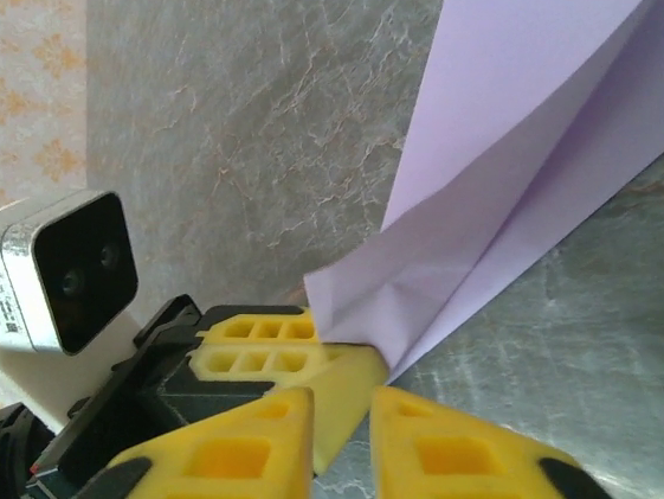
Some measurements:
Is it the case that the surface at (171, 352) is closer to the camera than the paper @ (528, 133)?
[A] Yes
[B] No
B
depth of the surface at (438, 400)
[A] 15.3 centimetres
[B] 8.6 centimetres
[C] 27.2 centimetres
A
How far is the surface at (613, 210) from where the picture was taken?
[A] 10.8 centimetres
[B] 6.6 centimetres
A
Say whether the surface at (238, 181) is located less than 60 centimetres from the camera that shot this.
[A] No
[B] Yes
B
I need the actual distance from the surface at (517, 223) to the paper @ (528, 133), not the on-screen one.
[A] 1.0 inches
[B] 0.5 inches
A
